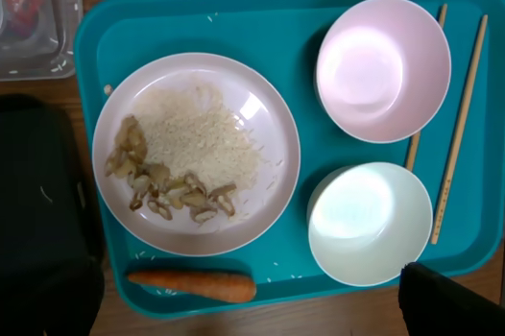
Q1. In the wrist camera image, what side-to-side and up-down translation aligns the tool tip with the small orange stick located at (192, 284)? In centimeters, please. Say it as you would aloud.
A1. Six centimetres to the left, seventeen centimetres down.

Q2. In your own frame, how far and which ways do you need to move to touch the teal plastic serving tray located at (291, 29)? In centimeters, please. Say it as you would aloud.
A2. Four centimetres to the right, six centimetres up, twenty-five centimetres forward.

Q3. What is the fingertip distance to the round white plate located at (196, 237)? In centimeters, please. Say it as you would aloud.
A3. Twenty-three centimetres.

Q4. Would the gripper still be short of the small orange stick located at (192, 284) after advancing 37 centimetres in the direction it points? (yes/no)
A4. No.

